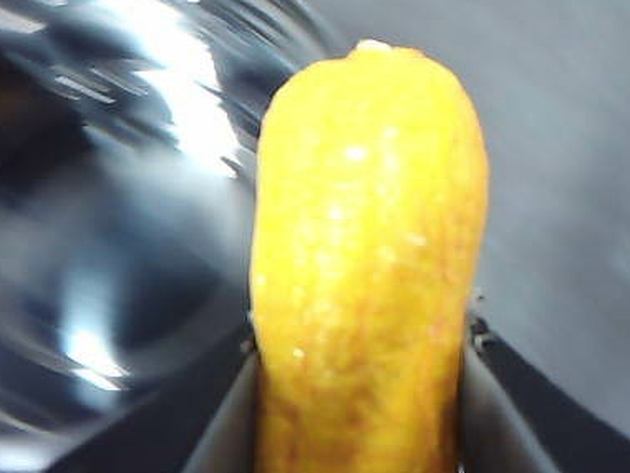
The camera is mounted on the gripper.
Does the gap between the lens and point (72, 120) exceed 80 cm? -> No
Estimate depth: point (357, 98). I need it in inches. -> Point (357, 98) sits about 4.3 in away.
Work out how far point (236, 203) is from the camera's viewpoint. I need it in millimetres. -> Its depth is about 379 mm.
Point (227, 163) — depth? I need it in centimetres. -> Point (227, 163) sits about 37.9 cm away.
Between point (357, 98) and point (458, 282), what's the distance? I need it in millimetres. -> I get 31 mm.
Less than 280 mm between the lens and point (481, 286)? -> No
